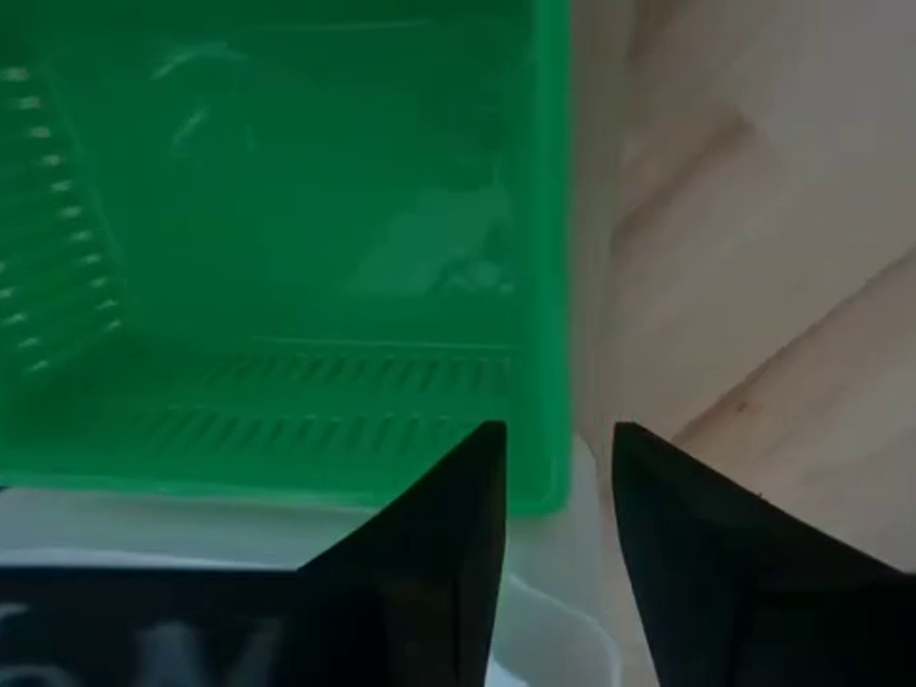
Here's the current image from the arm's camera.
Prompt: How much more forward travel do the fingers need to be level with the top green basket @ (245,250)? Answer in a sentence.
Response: Looking down the gripper's axis, the fingertips are behind the top green basket @ (245,250) by 13.0 centimetres.

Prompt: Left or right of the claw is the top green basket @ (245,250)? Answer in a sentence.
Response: For alignment with the top green basket @ (245,250), the direction of travel is left.

